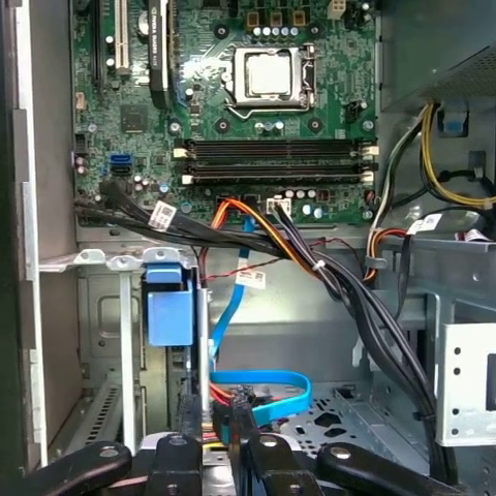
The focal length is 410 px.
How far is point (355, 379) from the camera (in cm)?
36.0
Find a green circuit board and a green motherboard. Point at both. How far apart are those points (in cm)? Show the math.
Green circuit board: pixel (119, 119), depth ≈ 32.7 cm
Green motherboard: pixel (136, 142), depth ≈ 32.8 cm
Difference across the image ≈ 2.3 cm
Depth difference = 32.8 − 32.7 = 0.1 cm
Straight-line distance = √(difference across the image² + depth difference²) = √(2.3² + 0.1²) = 2.3 cm
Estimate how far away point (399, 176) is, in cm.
34.0
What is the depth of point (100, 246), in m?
0.342
